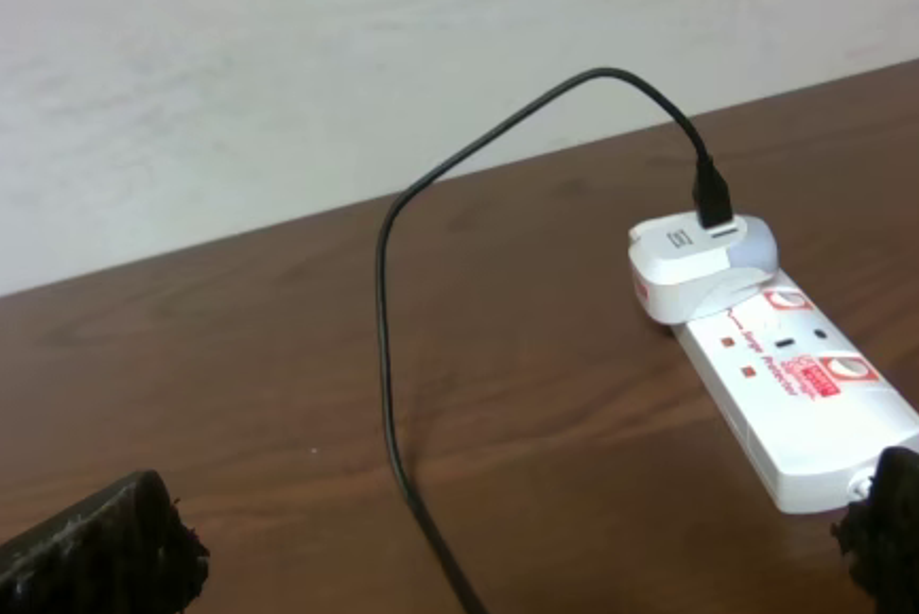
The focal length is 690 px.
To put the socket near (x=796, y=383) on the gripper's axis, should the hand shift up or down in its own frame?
down

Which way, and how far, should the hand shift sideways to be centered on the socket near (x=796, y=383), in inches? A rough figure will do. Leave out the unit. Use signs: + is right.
5

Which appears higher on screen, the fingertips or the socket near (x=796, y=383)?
the socket near (x=796, y=383)

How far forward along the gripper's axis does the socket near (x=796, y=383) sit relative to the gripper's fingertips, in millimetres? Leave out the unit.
170

